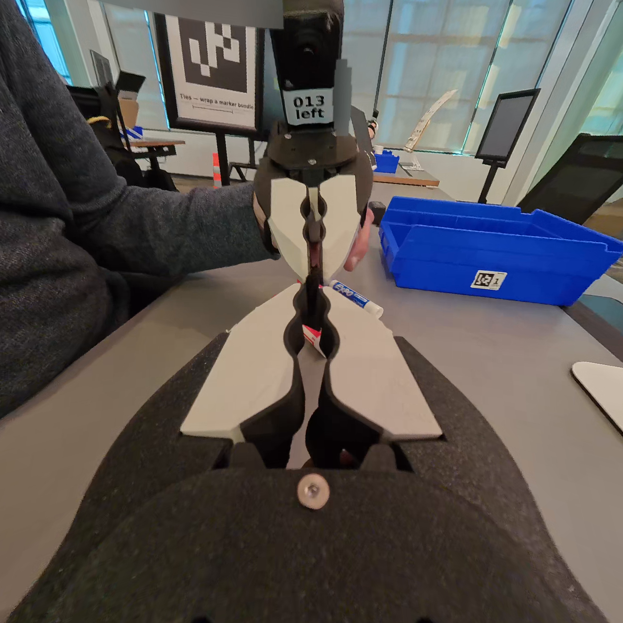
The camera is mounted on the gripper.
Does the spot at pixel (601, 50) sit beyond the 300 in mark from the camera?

nope

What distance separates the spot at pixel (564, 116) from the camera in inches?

The camera is 144.9 in from the spot at pixel (564, 116).

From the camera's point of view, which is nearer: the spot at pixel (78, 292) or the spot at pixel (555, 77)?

The spot at pixel (78, 292) is closer.

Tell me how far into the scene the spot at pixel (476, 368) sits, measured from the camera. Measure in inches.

Somewhere near 11.0 in.

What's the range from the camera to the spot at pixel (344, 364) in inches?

Looks like 3.2 in.

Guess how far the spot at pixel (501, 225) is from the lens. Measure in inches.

About 20.7 in from the camera.

